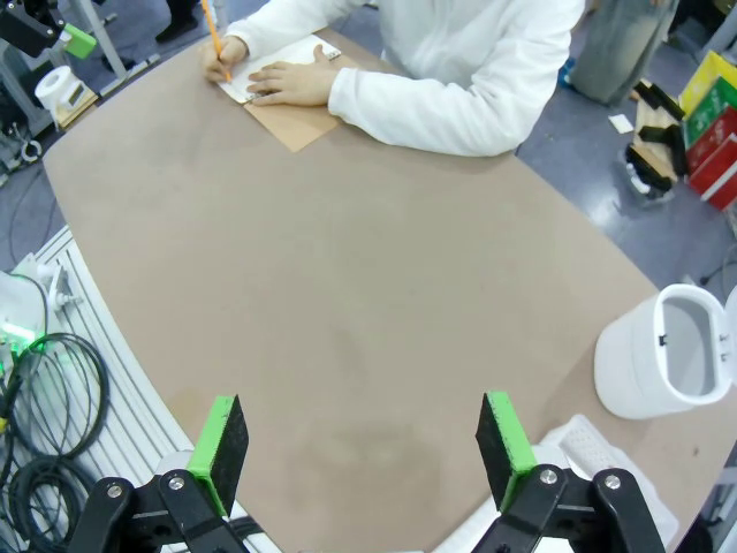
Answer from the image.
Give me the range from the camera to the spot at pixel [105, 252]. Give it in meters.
0.525 m.
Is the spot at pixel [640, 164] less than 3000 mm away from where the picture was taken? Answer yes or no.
Yes.
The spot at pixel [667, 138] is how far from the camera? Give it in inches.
69.5 in.
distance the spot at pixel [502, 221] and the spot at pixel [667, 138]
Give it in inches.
79.2 in.
